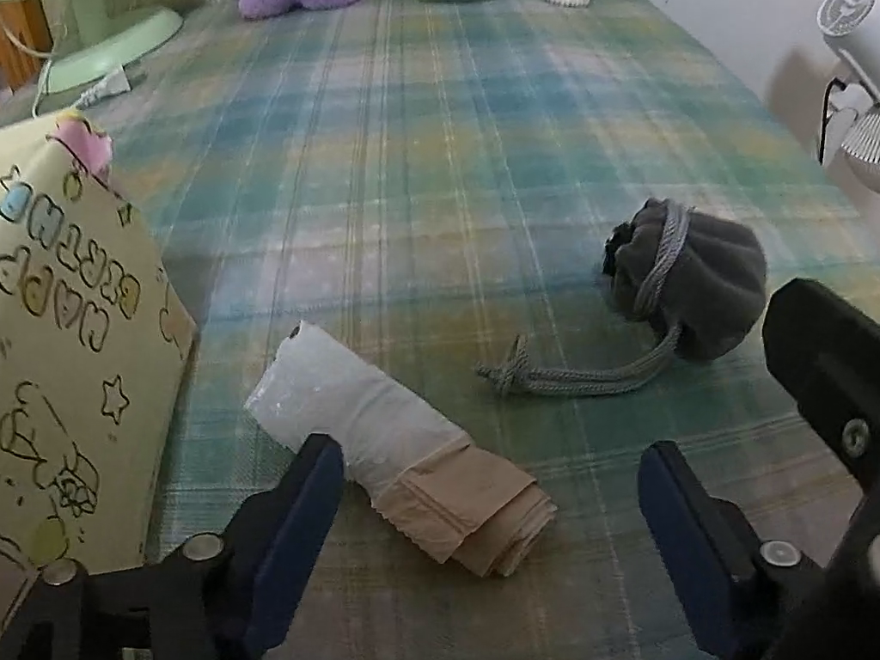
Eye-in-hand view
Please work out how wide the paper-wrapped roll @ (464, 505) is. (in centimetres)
3.1 cm
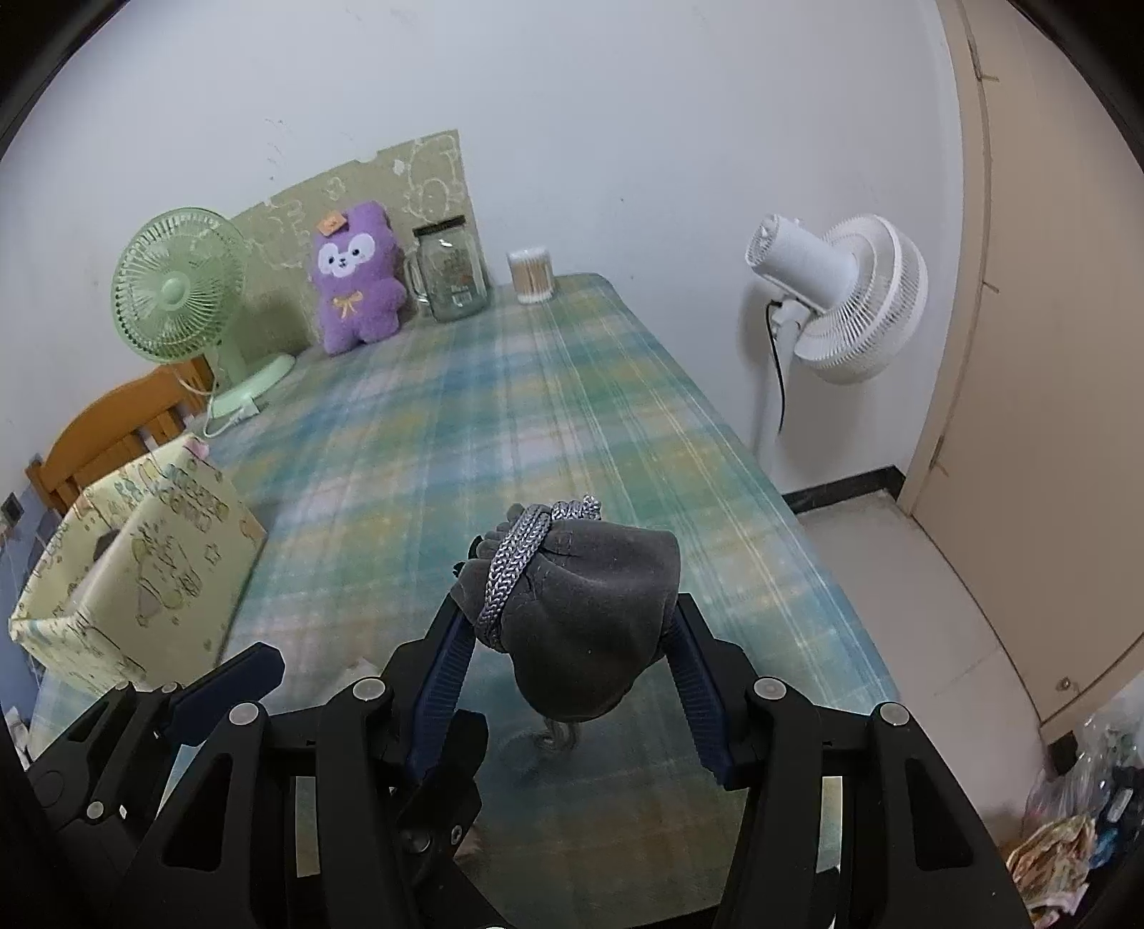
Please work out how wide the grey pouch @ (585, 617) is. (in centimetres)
3.7 cm
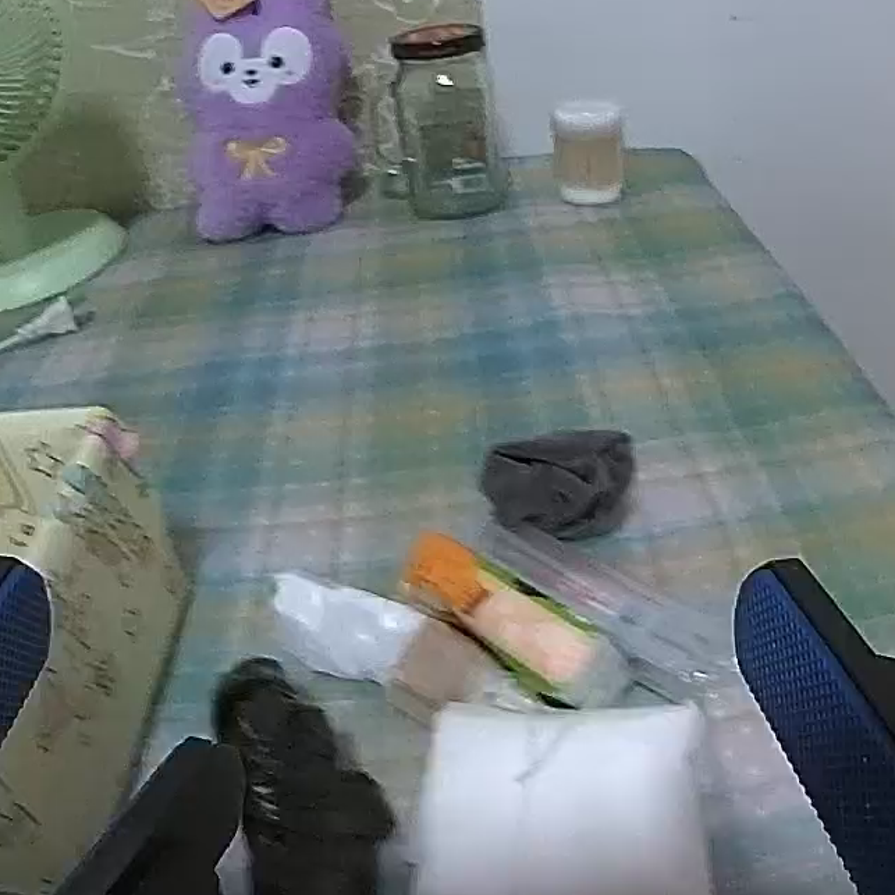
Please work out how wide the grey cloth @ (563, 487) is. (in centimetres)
5.7 cm
